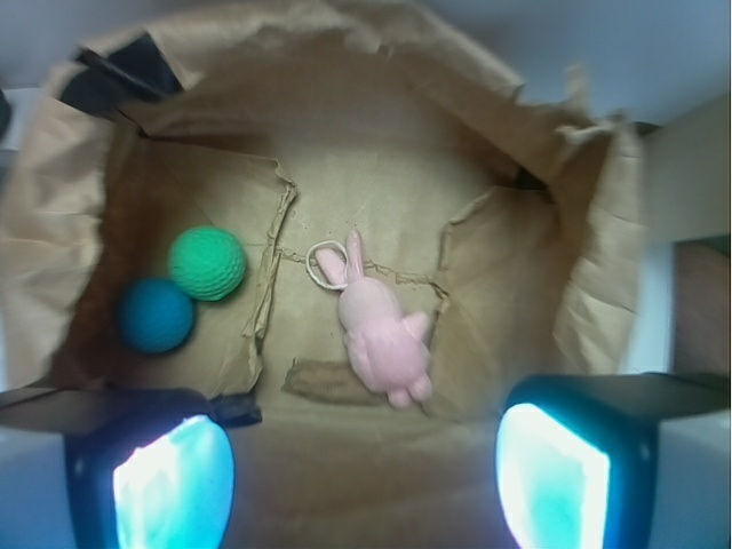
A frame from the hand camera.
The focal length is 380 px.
### is there a blue ball here
Yes.

### Find a brown paper bag. Give the pixel, then the depth in centimeters. Don't guess: give unknown if it isn't shown.
x=378, y=173, 24 centimetres

### Can you tell how far the green knitted ball is from the camera? Answer in a sentence. Don't guess: give unknown if it isn't shown.
In this image, the depth of the green knitted ball is roughly 19 centimetres.

### Camera distance of point x=331, y=399? Answer in a sentence.
From the viewpoint of this photo, point x=331, y=399 is 22 centimetres away.

### Compute the depth of point x=470, y=460 in camera coordinates. Answer in a sentence.
Point x=470, y=460 is at a depth of 20 centimetres.

